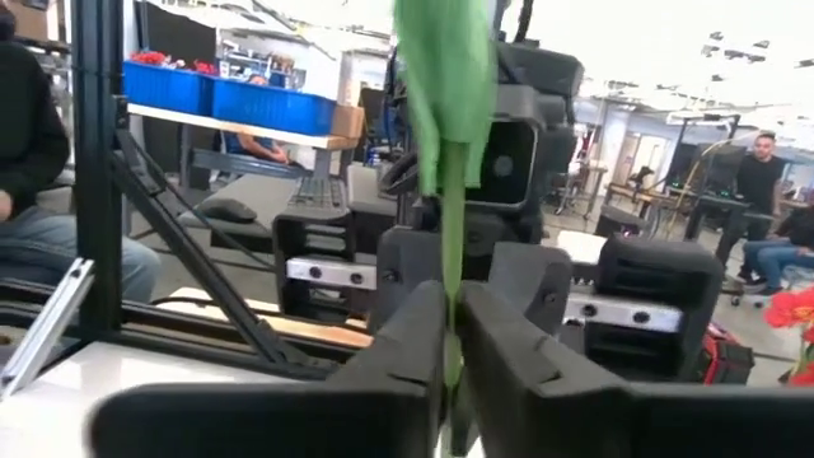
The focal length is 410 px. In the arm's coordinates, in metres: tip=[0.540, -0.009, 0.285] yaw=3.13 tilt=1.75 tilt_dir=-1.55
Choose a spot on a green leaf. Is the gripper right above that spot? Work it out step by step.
Green leaf: pixel (444, 88)
Spot straight below the gripper: (453, 299)
Offset right in the image ≈ -0.013 m
Offset up in the image ≈ -0.008 m (measured parallel to the ground, though from here the point appears above the landing spot)
Image right, in the arm's axes = (cos(yaw), sin(yaw)) = (cos(3.13), sin(3.13)) = (-1.000, 0.012)
Image up, in the arm's axes = (-sin(yaw), cos(yaw)) = (-0.012, -1.000)
Move = offset right · image right + offset up · image up = -0.013 · (-1.000, 0.012) + (-0.008) · (-0.012, -1.000) = (0.013, 0.008) m
Goal = tip + move = (0.540, -0.009) + (0.013, 0.008) = (0.553, -0.001) m
Length of the move = √(0.013² + 0.008²) = 0.015 m
Lined up (within 0.02 m)? 0.015 < 0.02, so yes
